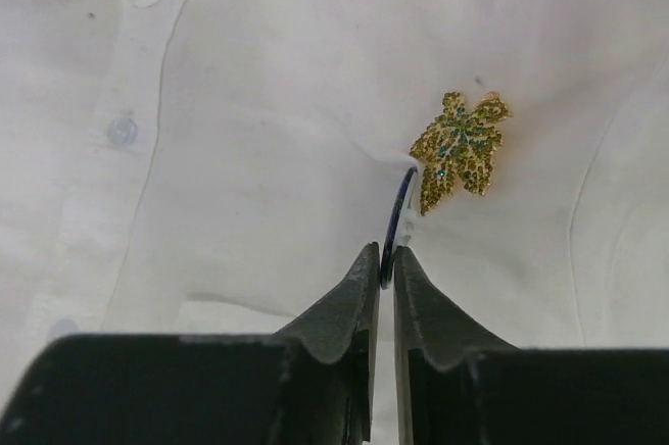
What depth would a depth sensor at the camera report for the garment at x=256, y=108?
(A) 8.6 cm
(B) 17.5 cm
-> (B)
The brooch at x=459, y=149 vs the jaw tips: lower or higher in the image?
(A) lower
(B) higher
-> (B)
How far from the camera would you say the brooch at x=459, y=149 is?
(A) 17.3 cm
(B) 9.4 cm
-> (A)
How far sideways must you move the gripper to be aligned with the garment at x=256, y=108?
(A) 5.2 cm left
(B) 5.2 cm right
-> (A)
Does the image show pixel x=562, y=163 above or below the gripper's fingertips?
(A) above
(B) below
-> (A)
